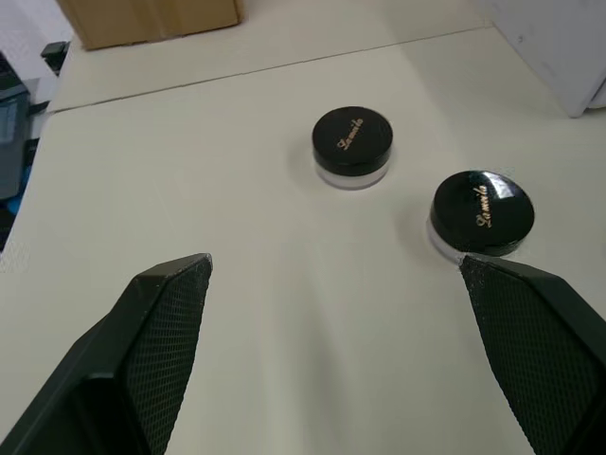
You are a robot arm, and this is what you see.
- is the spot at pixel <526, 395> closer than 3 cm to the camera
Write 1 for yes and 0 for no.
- 0
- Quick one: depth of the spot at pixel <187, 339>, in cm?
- About 8.0 cm.
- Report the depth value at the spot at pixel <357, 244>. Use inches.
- About 8.8 in.
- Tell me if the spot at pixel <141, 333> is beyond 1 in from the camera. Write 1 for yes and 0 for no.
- 1
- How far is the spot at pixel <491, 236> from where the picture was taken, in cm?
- About 19.0 cm.
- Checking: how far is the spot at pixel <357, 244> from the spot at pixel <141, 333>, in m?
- About 0.173 m.
